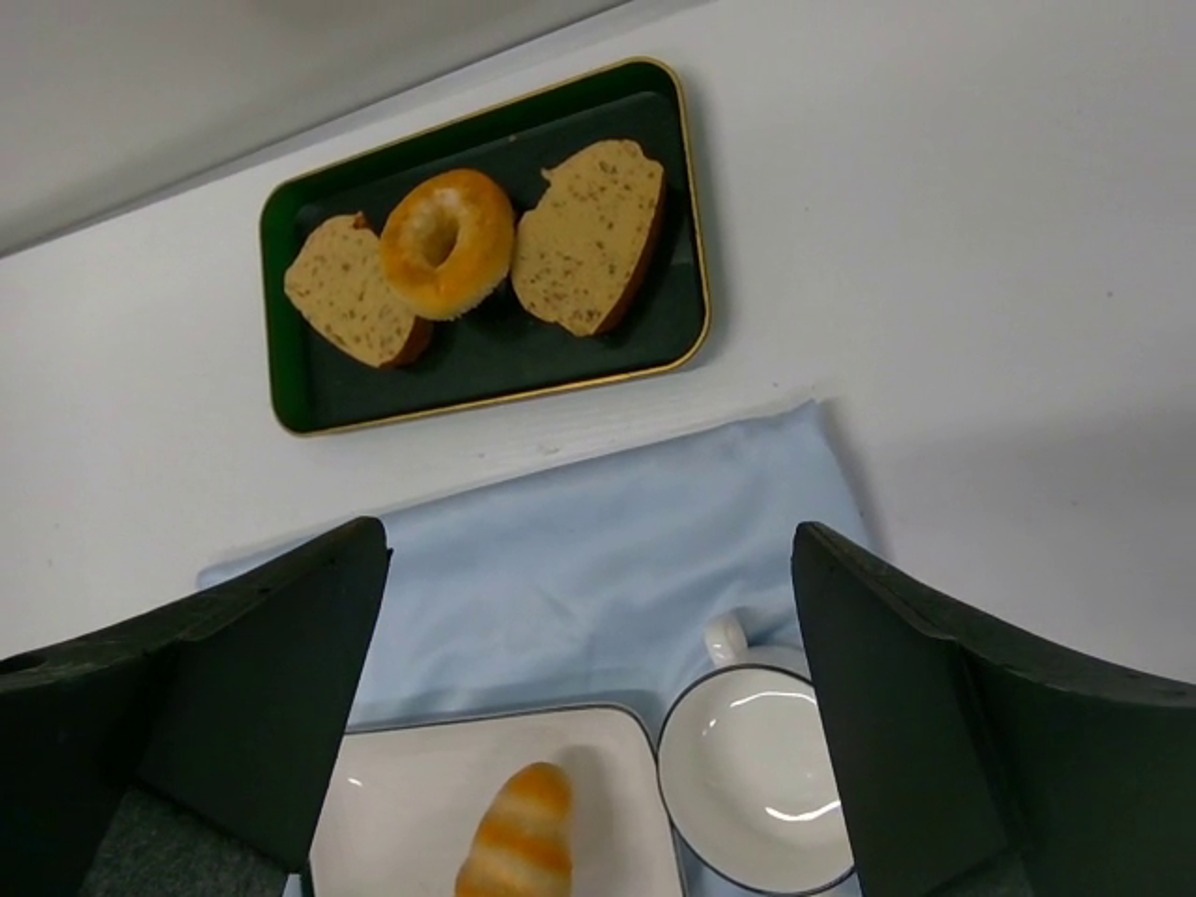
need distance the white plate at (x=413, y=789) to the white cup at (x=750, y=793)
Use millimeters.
211 mm
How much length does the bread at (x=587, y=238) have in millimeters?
108 mm
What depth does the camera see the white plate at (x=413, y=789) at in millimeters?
453 mm
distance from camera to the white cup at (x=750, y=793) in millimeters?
379 mm
